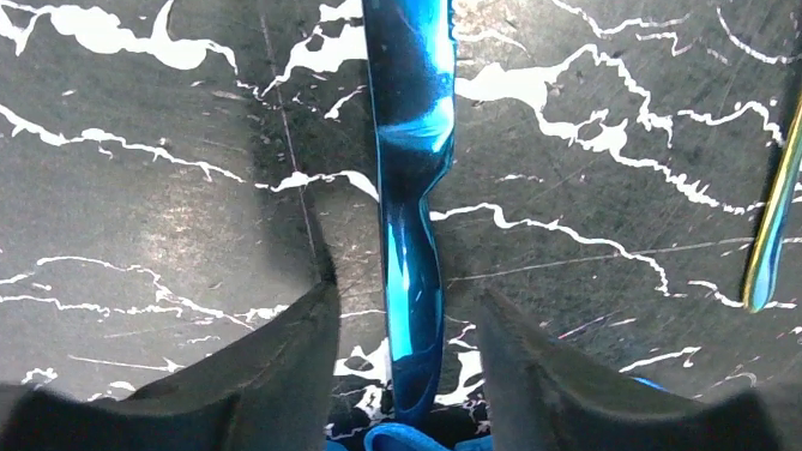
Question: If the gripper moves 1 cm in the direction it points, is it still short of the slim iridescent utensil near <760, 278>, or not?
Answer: Yes

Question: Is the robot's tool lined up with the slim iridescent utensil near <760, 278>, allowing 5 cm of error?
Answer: No

